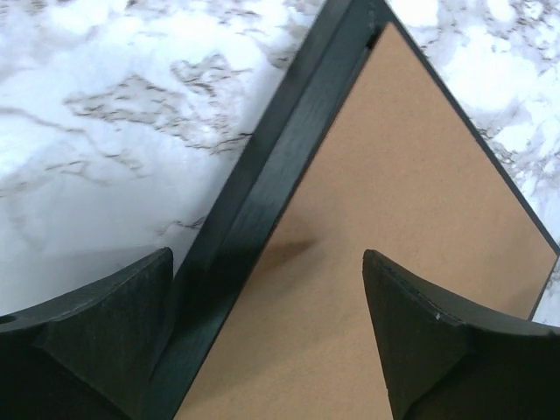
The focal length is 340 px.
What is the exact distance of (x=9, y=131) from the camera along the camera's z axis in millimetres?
116

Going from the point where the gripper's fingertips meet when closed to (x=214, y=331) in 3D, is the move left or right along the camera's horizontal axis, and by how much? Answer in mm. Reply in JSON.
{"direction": "left", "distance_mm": 22}

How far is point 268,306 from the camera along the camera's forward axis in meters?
0.158

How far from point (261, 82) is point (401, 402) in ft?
0.459

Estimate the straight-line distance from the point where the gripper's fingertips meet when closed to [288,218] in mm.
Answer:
20

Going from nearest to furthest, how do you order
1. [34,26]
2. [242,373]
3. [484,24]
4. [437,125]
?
[34,26]
[242,373]
[437,125]
[484,24]

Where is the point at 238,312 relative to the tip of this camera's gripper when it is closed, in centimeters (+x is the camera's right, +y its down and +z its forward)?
(-1.3, 2.4, 0.1)

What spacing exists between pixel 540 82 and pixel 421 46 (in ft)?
0.551

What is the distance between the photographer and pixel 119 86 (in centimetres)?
13.0

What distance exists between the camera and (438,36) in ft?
0.723

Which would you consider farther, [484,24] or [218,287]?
[484,24]

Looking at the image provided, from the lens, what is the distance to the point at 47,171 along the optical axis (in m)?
0.124

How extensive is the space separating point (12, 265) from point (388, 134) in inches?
6.71

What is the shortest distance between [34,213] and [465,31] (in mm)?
274

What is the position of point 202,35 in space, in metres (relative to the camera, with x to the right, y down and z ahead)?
(-0.034, -0.075, 0.143)

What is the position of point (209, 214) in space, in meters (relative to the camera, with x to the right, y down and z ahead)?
(-0.034, 0.000, 0.158)

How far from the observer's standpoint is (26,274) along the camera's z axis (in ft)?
0.414

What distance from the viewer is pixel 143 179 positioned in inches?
5.59

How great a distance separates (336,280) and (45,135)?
0.140 meters

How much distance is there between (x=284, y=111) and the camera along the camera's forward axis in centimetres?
14.9

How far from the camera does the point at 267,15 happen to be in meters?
0.156

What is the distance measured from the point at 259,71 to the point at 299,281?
0.330 feet

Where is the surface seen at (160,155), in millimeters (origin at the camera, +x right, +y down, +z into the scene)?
(-51, -25, 144)

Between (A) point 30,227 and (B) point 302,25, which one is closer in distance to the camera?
(A) point 30,227

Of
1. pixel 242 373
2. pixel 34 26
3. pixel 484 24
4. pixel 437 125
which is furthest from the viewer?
pixel 484 24

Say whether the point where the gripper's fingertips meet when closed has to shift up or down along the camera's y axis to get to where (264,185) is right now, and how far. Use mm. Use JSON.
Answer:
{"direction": "up", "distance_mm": 31}
